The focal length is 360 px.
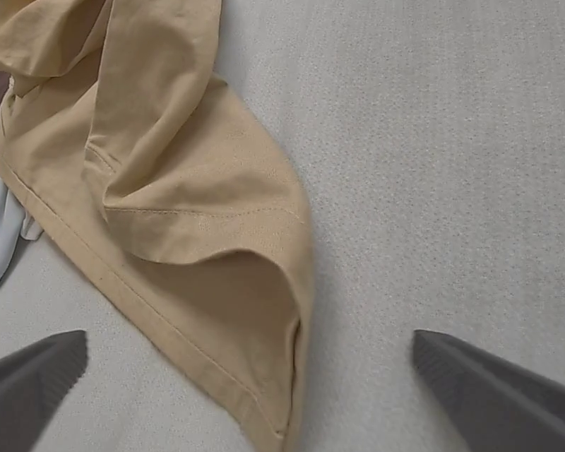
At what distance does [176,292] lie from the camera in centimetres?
14.2

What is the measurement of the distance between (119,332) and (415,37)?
0.183 metres

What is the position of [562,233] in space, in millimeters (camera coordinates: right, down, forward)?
(75, 5, 86)

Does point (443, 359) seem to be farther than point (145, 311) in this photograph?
No

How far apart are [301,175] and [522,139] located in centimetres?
7.8

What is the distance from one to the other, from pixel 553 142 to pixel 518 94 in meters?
0.021

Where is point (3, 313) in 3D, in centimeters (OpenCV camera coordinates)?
(-20.3, 7.4, 22.9)

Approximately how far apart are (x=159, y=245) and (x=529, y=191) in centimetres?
12.1

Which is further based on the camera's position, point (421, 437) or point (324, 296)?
point (324, 296)

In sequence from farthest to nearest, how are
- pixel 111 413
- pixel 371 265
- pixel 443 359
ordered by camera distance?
pixel 111 413 → pixel 371 265 → pixel 443 359

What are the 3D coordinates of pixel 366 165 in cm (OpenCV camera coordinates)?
(3.0, -2.0, 12.6)

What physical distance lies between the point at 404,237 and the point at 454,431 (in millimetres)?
56

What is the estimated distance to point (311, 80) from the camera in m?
0.155

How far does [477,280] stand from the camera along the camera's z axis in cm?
9.5

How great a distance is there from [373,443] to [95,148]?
0.575 feet

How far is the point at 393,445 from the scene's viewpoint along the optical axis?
3.61 inches

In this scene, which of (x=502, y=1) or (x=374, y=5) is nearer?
(x=502, y=1)

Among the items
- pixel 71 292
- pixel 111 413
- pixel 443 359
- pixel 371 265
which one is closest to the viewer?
pixel 443 359

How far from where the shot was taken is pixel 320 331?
11.4 centimetres

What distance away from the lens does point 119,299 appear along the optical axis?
0.162m

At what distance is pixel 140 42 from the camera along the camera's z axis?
14.7cm

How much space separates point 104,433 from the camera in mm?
141

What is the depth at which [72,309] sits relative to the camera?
0.185 meters
